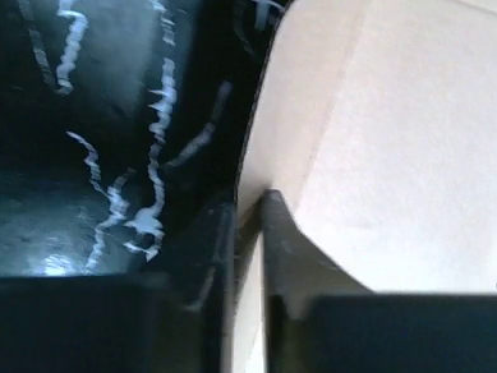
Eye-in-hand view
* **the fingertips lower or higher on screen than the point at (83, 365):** higher
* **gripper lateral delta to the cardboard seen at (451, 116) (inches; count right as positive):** +3
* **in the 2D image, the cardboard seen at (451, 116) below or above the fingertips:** above
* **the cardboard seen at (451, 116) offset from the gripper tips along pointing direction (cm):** 7
